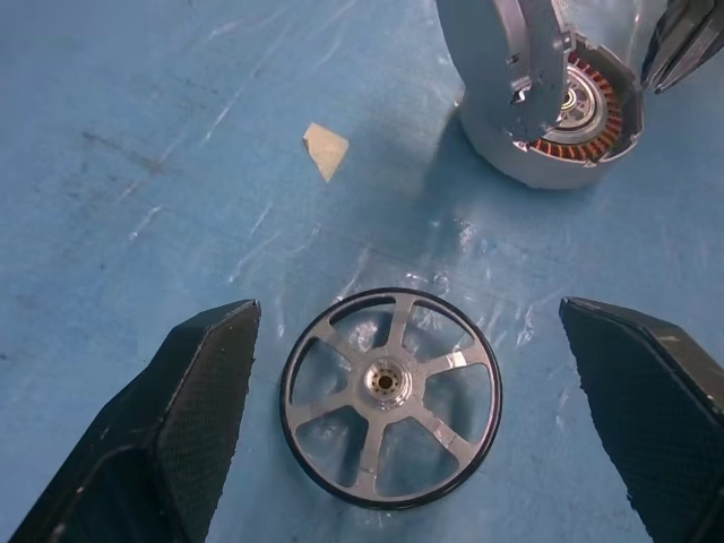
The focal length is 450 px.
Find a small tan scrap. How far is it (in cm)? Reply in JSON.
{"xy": [326, 151], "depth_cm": 23.8}
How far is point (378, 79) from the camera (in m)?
0.261
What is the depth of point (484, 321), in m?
0.209
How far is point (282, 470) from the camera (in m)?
0.176
